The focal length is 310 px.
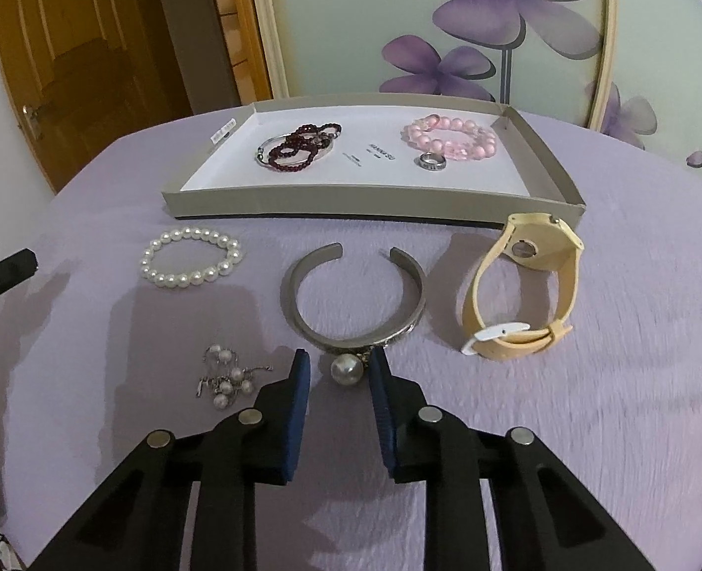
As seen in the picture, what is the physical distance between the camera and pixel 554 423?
0.102 m

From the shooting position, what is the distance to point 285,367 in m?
0.131

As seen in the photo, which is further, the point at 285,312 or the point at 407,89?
the point at 407,89

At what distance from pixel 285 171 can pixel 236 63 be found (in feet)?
8.853

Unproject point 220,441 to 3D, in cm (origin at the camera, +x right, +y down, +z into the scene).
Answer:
(-3.2, 3.9, 6.4)

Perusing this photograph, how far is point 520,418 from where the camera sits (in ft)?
0.349

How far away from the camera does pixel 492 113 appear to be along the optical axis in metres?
0.269

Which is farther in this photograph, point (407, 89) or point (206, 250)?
point (407, 89)

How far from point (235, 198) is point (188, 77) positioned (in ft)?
6.794

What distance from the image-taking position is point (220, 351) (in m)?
0.135

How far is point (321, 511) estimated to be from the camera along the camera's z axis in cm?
9.1

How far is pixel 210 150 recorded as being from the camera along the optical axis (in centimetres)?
24.1

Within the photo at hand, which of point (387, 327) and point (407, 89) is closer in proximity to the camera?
point (387, 327)

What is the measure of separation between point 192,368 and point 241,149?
227 millimetres

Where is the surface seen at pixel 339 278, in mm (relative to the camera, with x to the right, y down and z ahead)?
(-6, -4, 160)

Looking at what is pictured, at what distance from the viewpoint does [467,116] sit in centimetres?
27.6

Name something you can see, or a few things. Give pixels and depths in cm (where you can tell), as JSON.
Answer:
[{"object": "pearl ring", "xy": [347, 368]}, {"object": "pink bead bracelet", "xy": [459, 137]}, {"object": "dark red bead bracelet", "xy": [301, 149]}, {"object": "white pearl bracelet", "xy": [191, 261]}, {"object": "shallow grey box", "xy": [370, 202], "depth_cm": 17.4}, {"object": "silver ring", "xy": [433, 161]}]

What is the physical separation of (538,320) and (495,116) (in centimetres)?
25.2
